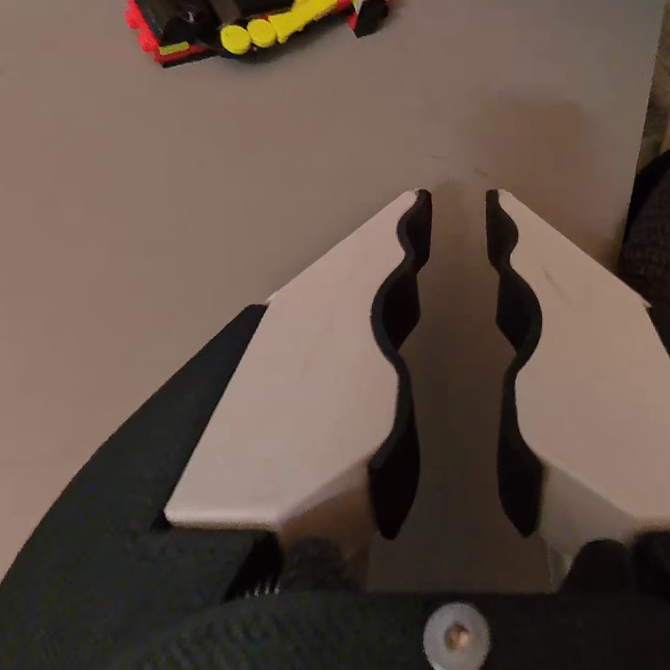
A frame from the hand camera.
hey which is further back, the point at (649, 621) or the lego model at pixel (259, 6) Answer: lego model at pixel (259, 6)
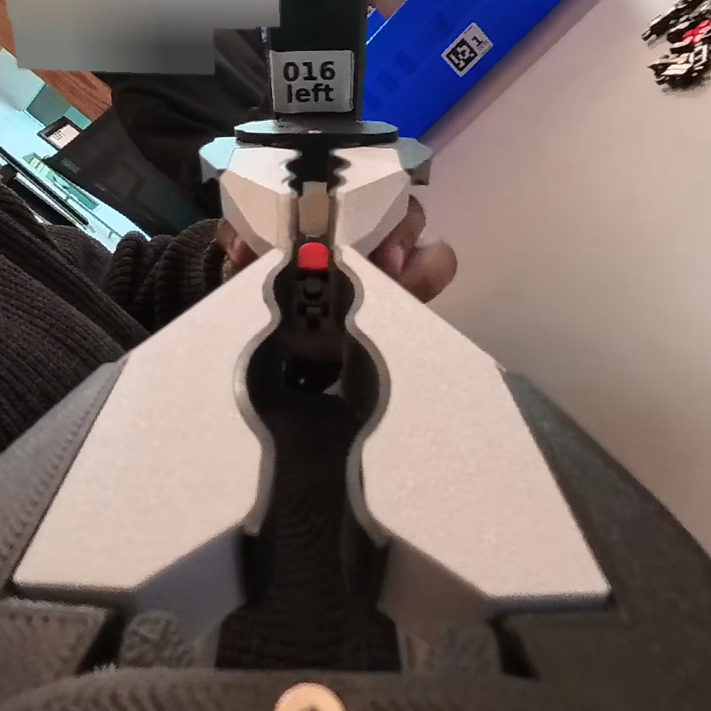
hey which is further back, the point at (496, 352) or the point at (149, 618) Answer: point at (496, 352)
